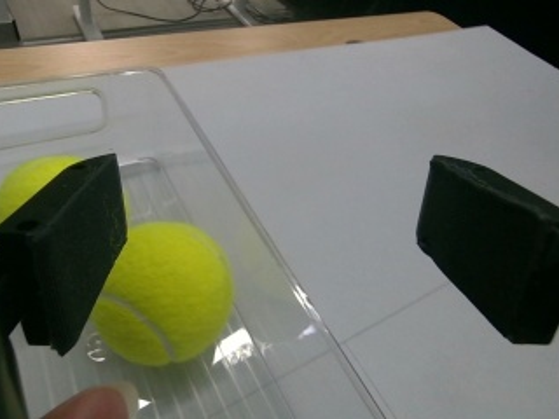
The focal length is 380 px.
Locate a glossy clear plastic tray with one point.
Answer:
(250, 220)

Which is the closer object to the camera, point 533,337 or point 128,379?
point 533,337

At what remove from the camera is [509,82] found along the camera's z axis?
519 millimetres

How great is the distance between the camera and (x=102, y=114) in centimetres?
23.6

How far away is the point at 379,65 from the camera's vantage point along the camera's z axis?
18.29 inches

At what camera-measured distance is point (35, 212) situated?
6.9 centimetres

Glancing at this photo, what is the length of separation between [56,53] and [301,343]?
38.3 centimetres

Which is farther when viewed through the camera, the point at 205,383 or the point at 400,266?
the point at 400,266

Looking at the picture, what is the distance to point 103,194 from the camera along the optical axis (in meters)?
0.088

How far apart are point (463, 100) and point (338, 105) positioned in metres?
0.168

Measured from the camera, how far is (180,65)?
1.231ft

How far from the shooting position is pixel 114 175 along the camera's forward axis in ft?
0.307

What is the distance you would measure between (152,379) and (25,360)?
61 mm

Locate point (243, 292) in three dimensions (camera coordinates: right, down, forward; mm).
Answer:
(-22, 49, 223)

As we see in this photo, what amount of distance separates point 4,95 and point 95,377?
157 mm

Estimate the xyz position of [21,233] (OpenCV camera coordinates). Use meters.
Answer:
(-0.045, 0.004, 0.062)

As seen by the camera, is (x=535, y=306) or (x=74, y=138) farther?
(x=74, y=138)

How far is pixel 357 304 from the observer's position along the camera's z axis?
0.785ft
